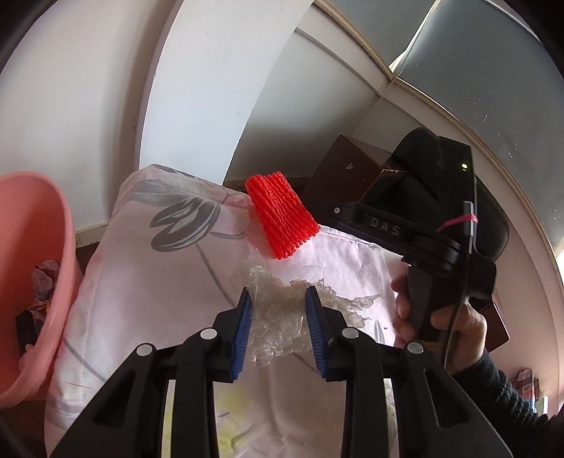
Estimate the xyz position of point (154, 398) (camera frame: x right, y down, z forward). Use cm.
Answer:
(-4.1, 5.1, 4.7)

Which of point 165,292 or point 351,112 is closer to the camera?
point 165,292

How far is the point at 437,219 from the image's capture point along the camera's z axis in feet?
2.691

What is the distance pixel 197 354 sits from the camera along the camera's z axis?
0.207 feet

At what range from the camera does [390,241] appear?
133 millimetres

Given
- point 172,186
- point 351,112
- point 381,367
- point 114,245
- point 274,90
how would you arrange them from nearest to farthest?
point 381,367 < point 114,245 < point 172,186 < point 274,90 < point 351,112

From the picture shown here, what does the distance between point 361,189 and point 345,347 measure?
615 mm

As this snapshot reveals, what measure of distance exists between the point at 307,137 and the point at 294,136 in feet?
0.335

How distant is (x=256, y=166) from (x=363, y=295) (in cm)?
92.6

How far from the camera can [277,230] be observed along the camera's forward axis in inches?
8.86

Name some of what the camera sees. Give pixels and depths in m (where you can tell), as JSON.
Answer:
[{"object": "red foam net sleeve", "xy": [280, 218]}, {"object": "pink bin", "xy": [52, 246]}, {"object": "flowered cloth", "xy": [158, 281], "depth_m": 0.157}, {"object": "crumpled clear bubble wrap", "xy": [278, 328]}, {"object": "black chair", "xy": [492, 218]}]

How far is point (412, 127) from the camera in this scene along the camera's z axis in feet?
3.268

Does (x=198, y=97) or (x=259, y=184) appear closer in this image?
(x=259, y=184)

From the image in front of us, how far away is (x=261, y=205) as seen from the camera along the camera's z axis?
0.229m

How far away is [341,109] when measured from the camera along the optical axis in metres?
1.028

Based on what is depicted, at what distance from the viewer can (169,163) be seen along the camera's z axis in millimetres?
464

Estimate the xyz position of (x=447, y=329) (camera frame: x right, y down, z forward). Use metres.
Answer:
(0.126, 0.068, 0.118)

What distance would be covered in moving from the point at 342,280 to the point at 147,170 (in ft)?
0.890
